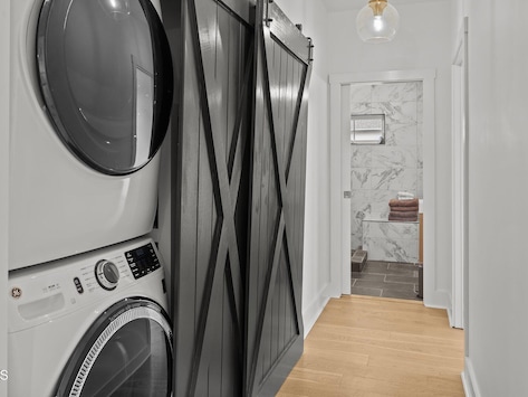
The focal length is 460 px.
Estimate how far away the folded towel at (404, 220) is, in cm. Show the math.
Edge pixels: (387, 220), (417, 219)
Real size ≈ 39.4 cm
Apparent size = √((417 - 387)² + (220 - 219)²) = 30 px
Distance from the camera = focal length · real size / apparent size = 460 · 39.4 / 30 = 604.1 cm
